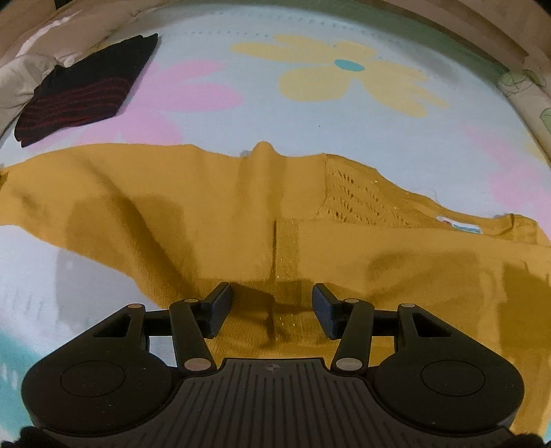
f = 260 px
range to the surface at (372, 132) (inches) = 10
depth gap the surface at (197, 193) vs the surface at (397, 427) (inches) = 6
the surface at (154, 245) z distance from camera (inches) = 6
